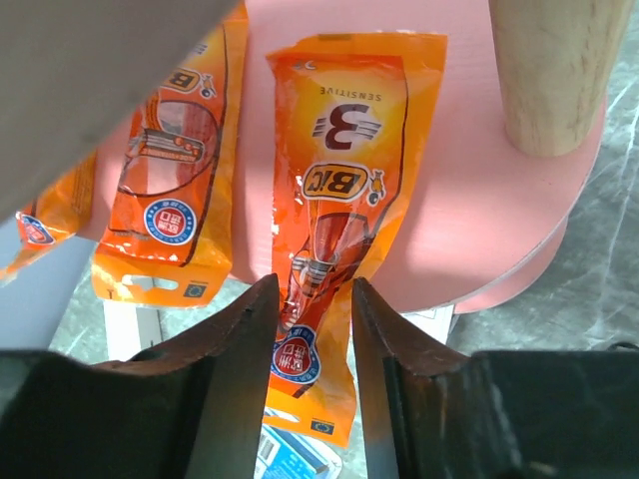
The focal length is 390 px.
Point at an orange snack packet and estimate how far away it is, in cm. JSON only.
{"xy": [355, 95], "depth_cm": 15.4}
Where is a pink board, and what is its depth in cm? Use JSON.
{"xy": [491, 205], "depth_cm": 15.5}
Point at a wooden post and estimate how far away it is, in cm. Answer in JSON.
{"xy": [555, 45], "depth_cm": 9.0}
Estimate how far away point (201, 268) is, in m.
0.20
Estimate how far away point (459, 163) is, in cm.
16.3
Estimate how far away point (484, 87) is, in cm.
16.3
